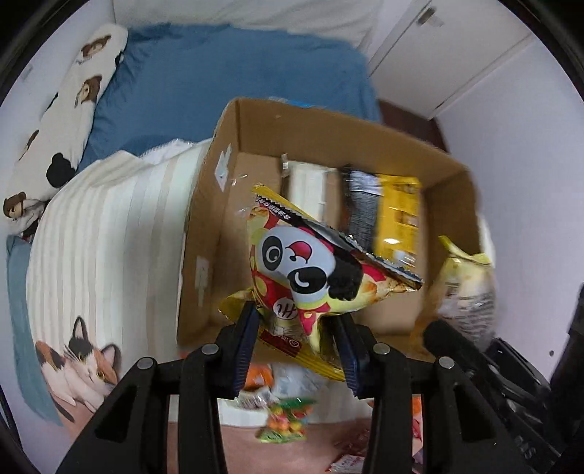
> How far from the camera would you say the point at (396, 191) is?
31.0 cm
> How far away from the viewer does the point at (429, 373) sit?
6.3 cm
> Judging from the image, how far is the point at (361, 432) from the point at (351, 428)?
2.3 cm
